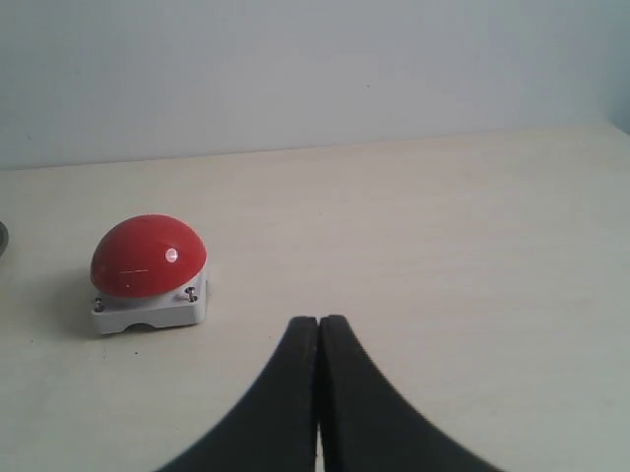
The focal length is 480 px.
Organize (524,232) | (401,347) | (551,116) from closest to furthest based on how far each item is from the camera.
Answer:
(401,347), (524,232), (551,116)

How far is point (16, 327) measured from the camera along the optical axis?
410mm

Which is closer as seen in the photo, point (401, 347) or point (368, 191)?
point (401, 347)

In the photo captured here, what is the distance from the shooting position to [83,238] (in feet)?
1.721

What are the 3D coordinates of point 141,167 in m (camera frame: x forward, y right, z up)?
(0.670, -0.236, 0.064)

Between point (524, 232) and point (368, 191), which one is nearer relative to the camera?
point (524, 232)

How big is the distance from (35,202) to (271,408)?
0.621m

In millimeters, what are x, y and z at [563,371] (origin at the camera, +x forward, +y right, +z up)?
(344, 176, -110)

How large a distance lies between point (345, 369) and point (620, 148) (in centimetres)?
67.4

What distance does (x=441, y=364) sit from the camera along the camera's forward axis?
35.4cm

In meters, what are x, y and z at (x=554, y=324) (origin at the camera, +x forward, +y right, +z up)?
(0.382, 0.188, -0.086)

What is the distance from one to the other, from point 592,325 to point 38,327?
44.5cm

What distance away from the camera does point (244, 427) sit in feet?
0.235

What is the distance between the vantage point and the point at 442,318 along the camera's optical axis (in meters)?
0.393

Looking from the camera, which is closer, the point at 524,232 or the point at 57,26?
the point at 524,232

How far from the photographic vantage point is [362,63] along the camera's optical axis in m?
0.650

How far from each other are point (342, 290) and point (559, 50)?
1.567 feet

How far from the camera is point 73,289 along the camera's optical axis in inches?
17.71

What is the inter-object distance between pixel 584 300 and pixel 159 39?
550 mm

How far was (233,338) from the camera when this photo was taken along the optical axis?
1.267 ft

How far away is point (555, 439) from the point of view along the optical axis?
0.992ft

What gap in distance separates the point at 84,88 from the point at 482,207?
524 mm

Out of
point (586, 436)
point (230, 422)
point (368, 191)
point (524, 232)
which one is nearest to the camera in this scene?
point (230, 422)
